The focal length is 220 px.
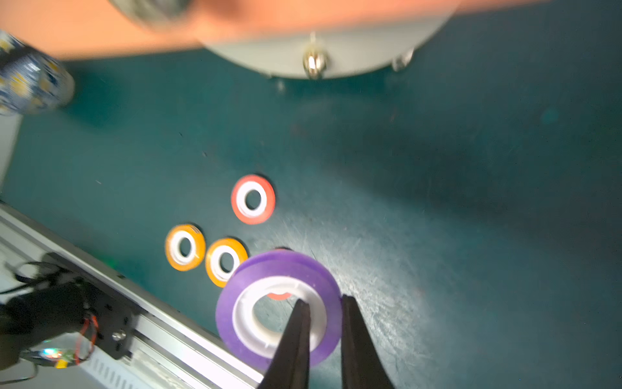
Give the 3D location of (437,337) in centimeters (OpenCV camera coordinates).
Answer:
(12.3, 13.6, 21.7)

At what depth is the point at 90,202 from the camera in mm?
333

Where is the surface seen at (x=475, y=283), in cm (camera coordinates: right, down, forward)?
(15.8, 8.4, 21.3)

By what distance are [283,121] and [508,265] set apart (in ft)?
0.897

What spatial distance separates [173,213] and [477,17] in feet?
1.379

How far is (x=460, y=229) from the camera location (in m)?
0.219

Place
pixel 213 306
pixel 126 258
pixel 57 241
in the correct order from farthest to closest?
pixel 57 241
pixel 126 258
pixel 213 306

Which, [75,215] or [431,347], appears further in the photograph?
[75,215]

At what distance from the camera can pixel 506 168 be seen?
213 millimetres

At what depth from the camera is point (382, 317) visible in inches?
9.05

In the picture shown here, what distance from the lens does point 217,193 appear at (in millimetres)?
284

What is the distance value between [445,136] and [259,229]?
23.0 cm

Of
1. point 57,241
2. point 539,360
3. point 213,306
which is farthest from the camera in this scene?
point 57,241

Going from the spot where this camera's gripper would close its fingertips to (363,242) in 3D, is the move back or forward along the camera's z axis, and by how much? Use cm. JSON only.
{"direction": "forward", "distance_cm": 14.5}

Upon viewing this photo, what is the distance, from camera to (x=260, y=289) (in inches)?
3.64

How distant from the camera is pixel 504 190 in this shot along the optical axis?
21.3 cm

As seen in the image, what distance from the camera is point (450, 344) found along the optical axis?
21.4 cm

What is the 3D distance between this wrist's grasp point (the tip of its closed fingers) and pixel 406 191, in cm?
17.4

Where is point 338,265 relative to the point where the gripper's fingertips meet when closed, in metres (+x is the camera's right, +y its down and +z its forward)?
(0.022, 0.026, 0.149)

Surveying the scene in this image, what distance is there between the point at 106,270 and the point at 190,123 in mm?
235

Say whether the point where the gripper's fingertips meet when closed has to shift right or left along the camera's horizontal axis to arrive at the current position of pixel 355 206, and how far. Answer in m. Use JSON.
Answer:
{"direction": "right", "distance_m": 0.041}

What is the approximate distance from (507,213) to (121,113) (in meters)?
0.510

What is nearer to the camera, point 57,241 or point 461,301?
point 461,301

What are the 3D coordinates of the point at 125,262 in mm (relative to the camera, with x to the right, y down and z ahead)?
(-269, 95, 311)

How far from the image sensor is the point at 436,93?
0.762 feet

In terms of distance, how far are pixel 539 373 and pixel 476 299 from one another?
7.4 centimetres
